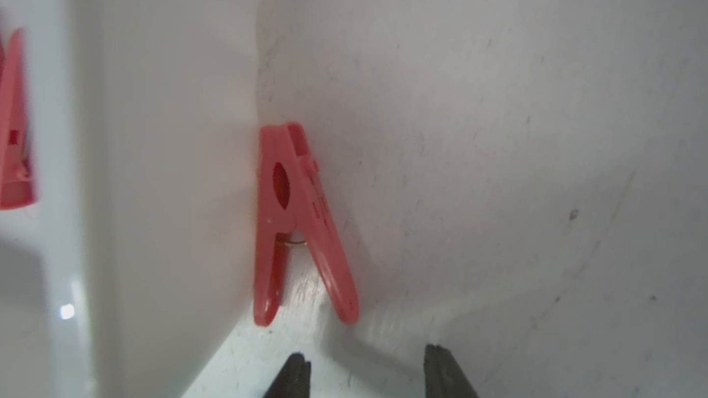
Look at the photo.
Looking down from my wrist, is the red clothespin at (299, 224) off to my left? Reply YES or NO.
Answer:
YES
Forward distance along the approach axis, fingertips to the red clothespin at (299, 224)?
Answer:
13 mm
